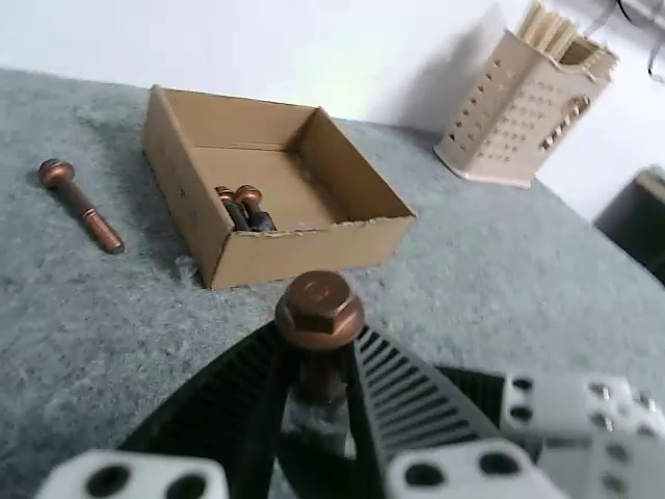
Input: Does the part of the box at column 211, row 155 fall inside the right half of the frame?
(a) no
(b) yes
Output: a
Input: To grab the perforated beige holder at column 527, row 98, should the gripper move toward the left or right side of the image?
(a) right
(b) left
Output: a
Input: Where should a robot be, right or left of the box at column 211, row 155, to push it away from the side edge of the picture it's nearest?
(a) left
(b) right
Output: a
